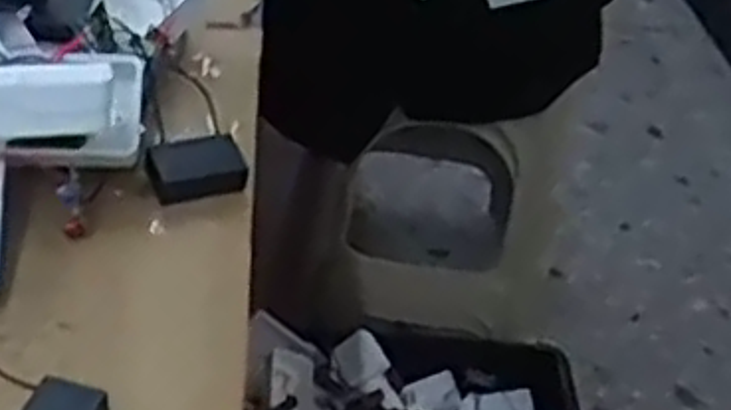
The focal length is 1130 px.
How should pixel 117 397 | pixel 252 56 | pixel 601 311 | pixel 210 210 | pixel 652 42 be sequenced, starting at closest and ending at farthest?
pixel 117 397 → pixel 210 210 → pixel 252 56 → pixel 601 311 → pixel 652 42

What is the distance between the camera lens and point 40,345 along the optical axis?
505mm

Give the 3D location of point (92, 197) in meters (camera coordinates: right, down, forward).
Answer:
(-0.141, -0.004, 0.580)

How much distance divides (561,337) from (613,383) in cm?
9.0

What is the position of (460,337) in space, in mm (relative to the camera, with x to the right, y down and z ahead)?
(118, 166, 1430)

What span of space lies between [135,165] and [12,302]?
110 millimetres

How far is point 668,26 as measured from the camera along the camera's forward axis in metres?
2.200

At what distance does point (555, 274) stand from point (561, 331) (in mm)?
100

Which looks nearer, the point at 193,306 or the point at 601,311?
the point at 193,306

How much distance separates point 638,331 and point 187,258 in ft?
3.890

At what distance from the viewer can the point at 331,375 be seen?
1305 millimetres

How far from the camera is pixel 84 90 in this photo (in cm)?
50.2

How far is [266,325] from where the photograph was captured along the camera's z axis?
4.421ft

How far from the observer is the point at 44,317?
0.519 m

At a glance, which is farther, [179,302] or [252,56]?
[252,56]

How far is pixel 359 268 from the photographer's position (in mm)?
1403

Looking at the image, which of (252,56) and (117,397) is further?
(252,56)

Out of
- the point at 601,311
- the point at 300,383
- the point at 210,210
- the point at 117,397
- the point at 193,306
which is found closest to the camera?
the point at 117,397

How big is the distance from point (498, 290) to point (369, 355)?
186 millimetres

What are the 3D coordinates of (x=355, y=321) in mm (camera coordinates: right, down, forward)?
(-13, 147, 1436)

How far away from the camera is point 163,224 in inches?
22.78

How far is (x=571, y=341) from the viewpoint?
1.552 m

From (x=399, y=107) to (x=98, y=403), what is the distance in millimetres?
856
